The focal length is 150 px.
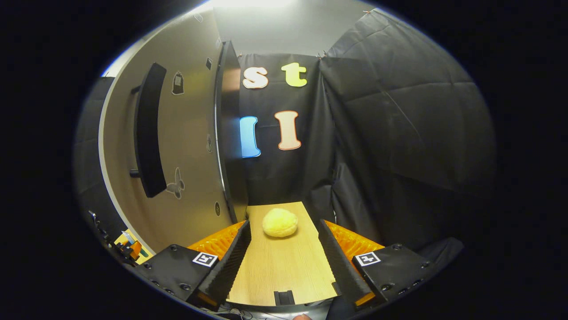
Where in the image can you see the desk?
[284,271]

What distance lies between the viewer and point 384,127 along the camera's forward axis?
46.2 cm

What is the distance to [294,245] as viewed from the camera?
0.50 metres

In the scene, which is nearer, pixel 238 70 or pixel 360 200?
pixel 238 70

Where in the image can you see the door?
(177,146)

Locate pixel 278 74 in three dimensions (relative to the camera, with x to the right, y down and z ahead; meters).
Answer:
(-0.052, -0.761, 0.882)

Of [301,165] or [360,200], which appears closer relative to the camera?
[360,200]

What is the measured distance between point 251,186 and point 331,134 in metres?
0.70

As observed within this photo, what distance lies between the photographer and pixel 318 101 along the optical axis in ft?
3.08

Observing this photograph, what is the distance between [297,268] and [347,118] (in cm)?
87.3

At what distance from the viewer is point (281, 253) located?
45.6 centimetres

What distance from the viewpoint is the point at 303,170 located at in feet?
3.42

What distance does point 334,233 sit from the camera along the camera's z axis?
107 mm

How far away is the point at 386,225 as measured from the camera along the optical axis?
508 millimetres

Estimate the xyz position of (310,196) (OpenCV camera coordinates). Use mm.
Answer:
(199, 296, 1056)

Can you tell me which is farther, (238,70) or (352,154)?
(352,154)

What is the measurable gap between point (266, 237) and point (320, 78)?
1245mm

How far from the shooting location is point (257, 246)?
0.50m

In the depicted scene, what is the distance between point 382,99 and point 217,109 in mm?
622
